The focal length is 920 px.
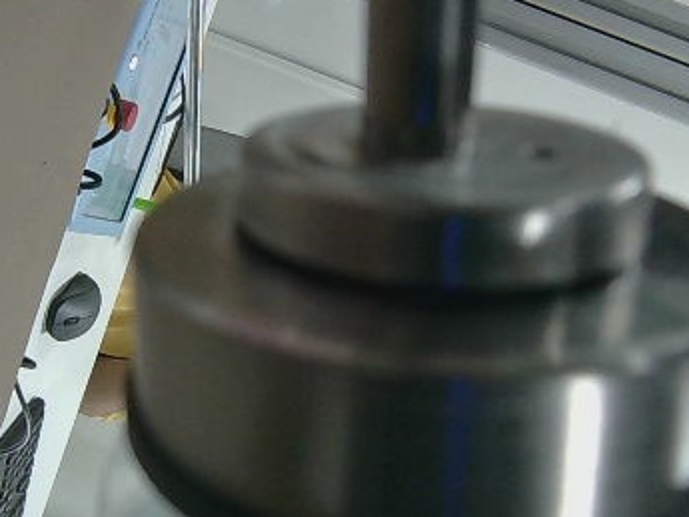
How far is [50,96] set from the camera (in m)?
0.508

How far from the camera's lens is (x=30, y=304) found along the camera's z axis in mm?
612

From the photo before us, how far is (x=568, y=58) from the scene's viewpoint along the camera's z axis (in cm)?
55.7

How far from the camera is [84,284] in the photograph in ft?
3.562

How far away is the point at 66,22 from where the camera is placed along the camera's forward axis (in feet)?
1.610

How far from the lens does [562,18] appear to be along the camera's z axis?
554mm

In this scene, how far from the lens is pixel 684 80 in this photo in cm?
55.7

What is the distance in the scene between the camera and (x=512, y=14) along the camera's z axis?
0.554 metres

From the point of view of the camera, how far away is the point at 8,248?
1.750 feet
